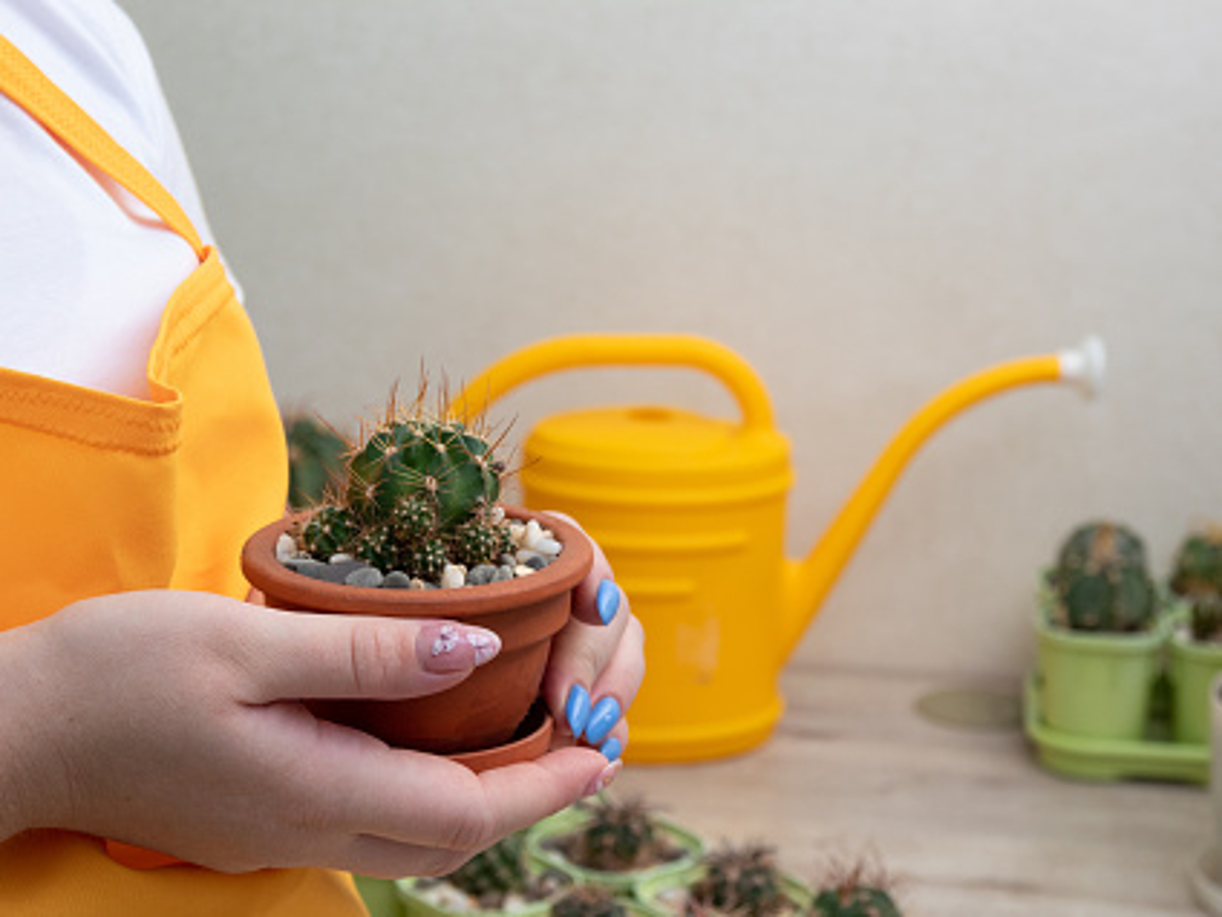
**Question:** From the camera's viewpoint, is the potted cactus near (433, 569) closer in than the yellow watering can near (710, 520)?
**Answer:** yes

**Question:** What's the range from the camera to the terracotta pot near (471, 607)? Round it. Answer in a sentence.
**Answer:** The camera is 68 cm from the terracotta pot near (471, 607).

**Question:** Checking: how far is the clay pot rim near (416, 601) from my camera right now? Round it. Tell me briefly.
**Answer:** Around 68 cm.

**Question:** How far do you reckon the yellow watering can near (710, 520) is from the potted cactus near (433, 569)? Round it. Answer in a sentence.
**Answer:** It's about 61 cm.

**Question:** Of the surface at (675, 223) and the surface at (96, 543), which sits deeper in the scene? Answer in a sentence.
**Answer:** I'd go with the surface at (675, 223).

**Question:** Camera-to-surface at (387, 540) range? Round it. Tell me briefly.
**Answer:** Roughly 71 cm.

